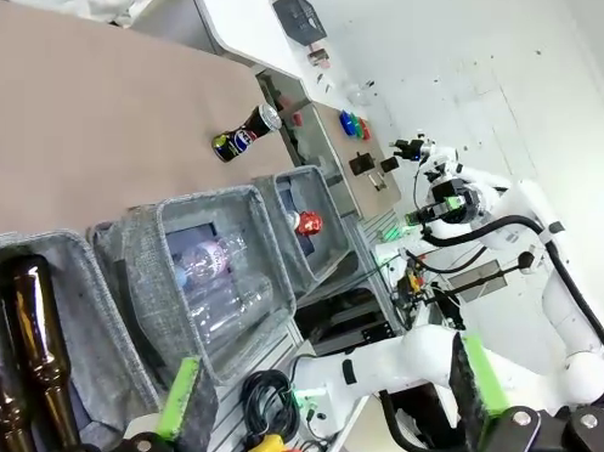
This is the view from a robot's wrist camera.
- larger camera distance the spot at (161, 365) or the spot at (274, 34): The spot at (274, 34).
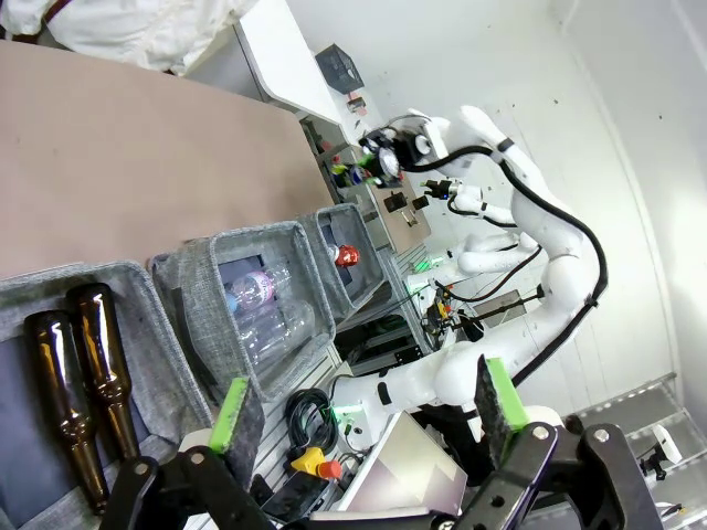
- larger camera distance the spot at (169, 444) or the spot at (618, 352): The spot at (618, 352).
